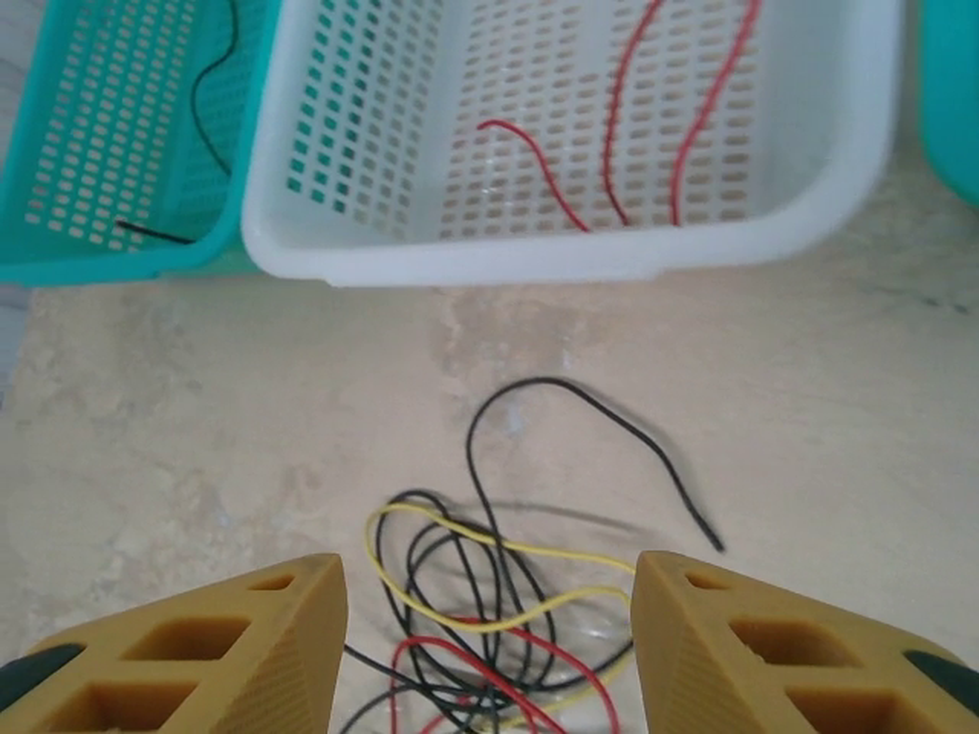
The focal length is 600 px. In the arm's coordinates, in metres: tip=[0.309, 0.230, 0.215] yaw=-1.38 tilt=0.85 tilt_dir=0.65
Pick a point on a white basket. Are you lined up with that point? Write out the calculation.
White basket: pixel (378, 187)
Going straight down, the gripper lands at: (698, 546)
Error right in the image ≈ -0.150 m
Error up in the image ≈ 0.195 m
Image right, in the arm's axes = (cos(yaw), sin(yaw)) = (cos(-1.38), sin(-1.38)) = (0.190, -0.982)
Image up, in the arm's axes = (-sin(yaw), cos(yaw)) = (0.982, 0.190)
Move = error right × image right + error up × image up = -0.150 × (0.190, -0.982) + 0.195 × (0.982, 0.190) = (0.163, 0.184) m
New position = tip + move = (0.309, 0.230) + (0.163, 0.184) = (0.472, 0.414) m
Length of the move = √(0.163² + 0.184²) = 0.246 m
Lined up (within 0.02 m)? 0.246 ≥ 0.02, so no
